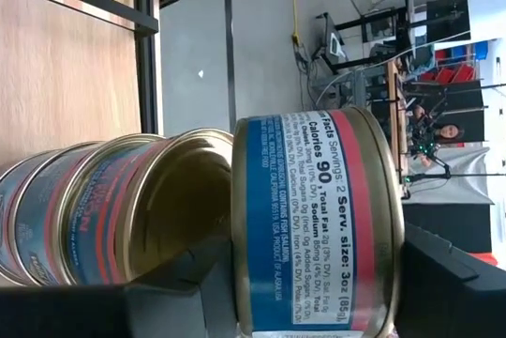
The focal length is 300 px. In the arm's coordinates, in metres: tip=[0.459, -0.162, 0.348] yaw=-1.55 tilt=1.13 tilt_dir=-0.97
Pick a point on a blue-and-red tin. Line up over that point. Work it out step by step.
Blue-and-red tin: pixel (316, 224)
Spot straight below the gripper: (36, 219)
Gap right in the picture: about -0.028 m (as if seen from straight overhead; perspective puts the point's pixel right of the landing spot)
Gap up in the picture: about 0.000 m
Picture right, in the arm's axes = (cos(yaw), sin(yaw)) = (cos(-1.55), sin(-1.55)) = (0.021, -1.000)
Picture up, in the arm's axes = (-sin(yaw), cos(yaw)) = (1.000, 0.021)
Move = gap right * picture right + gap up * picture up = -0.028 * (0.021, -1.000) + 0.000 * (1.000, 0.021) = (-0.001, 0.028) m
New position = tip + move = (0.459, -0.162) + (-0.001, 0.028) = (0.458, -0.134) m
Distance to move = sqrt((-0.001)^2 + 0.028^2) = 0.028 m
Lined up before the move (within 0.02 m)? 0.028 >= 0.02, so no
